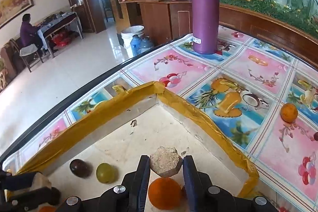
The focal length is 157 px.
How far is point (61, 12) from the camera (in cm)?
290.8
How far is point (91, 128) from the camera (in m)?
0.20
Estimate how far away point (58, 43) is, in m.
2.83
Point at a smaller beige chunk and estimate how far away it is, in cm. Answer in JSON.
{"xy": [165, 162], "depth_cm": 11.3}
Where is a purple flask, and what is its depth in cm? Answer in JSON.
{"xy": [205, 10], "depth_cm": 27.0}
